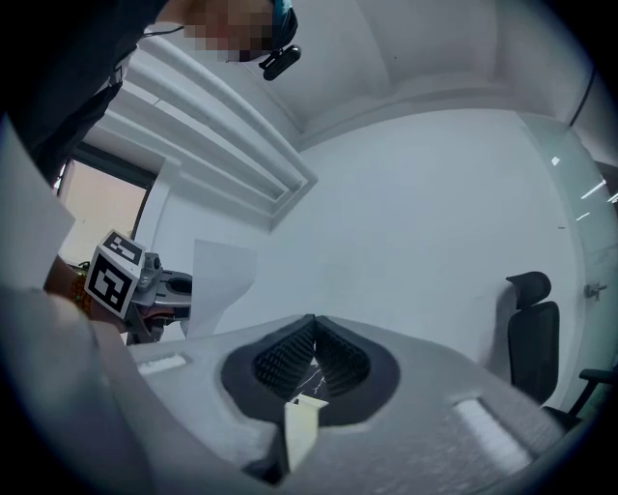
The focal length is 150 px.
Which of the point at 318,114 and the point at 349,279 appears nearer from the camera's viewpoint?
the point at 349,279

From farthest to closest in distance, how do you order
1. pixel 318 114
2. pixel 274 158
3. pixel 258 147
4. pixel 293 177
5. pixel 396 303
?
1. pixel 318 114
2. pixel 293 177
3. pixel 274 158
4. pixel 258 147
5. pixel 396 303

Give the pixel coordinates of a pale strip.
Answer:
(299,430)

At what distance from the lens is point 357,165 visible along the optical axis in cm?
106.4

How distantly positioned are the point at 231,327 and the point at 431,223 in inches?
61.11

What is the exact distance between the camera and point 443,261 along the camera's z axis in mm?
630

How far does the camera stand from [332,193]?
113.7 cm

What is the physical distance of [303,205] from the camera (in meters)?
1.284

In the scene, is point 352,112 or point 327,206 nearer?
point 327,206

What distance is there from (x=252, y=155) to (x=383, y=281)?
4.184 ft

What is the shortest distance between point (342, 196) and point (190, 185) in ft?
3.792

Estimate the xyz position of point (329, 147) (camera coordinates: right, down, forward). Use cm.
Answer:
(18.1, -97.1, 129.0)

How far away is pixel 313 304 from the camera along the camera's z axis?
39.64 inches

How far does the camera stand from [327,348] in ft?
0.286

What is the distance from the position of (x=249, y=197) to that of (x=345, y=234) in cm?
95.7

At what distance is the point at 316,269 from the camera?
1.062 m

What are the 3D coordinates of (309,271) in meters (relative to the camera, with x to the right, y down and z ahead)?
(-0.016, 0.198, 1.090)

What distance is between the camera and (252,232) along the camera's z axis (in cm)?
128.7
